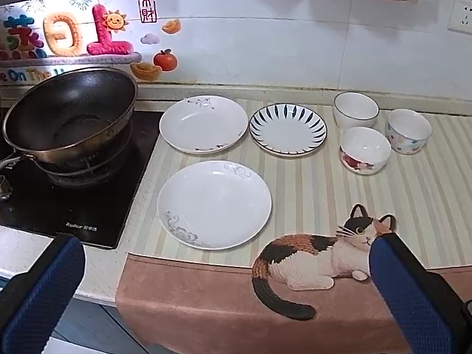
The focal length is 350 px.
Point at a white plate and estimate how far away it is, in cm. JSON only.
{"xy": [213, 204], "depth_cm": 65.8}
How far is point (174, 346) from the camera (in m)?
0.595
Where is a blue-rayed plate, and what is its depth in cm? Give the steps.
Pixel: (287, 129)
Edge pixels: (250, 130), (327, 130)
Size in the image = 327 - 250 = 77 px
Physical size ≈ 18.4 cm
Distance from the camera = focal length * physical size / size in the image = 350 * 18.4 / 77 = 83.6 cm
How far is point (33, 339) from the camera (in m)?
0.073
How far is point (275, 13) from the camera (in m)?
0.754
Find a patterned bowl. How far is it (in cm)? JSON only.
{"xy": [408, 130], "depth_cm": 76.1}
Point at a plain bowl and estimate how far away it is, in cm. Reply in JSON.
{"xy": [356, 109], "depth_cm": 81.8}
